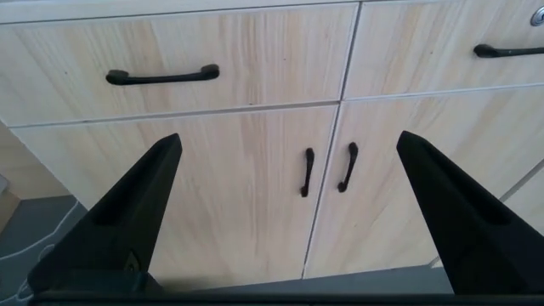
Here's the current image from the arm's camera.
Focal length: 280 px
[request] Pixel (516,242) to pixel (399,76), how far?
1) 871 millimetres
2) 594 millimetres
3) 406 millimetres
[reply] 3
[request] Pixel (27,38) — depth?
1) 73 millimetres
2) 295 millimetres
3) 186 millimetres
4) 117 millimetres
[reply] 2
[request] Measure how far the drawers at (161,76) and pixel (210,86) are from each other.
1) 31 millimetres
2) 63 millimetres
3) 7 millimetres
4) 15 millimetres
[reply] 2
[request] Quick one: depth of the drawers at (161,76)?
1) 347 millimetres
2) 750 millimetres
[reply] 1
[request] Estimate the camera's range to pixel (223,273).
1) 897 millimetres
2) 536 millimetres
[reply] 1
